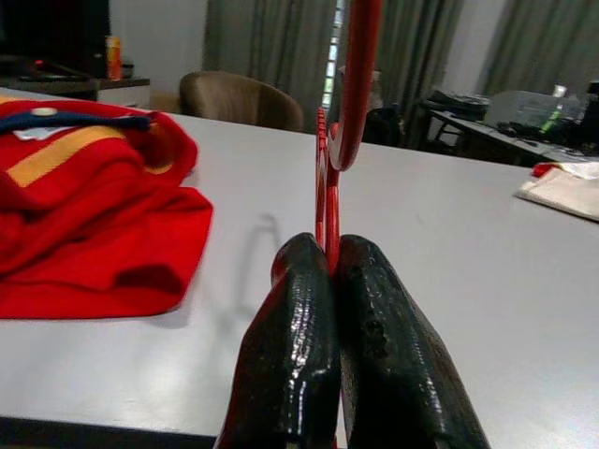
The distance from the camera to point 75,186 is 0.257 m.
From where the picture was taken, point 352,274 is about 0.075 m away.
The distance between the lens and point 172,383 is 0.183 m.
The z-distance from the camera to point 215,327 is 0.222 m.
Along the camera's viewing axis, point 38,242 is 0.227 m out.
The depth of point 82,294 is 0.223 m.
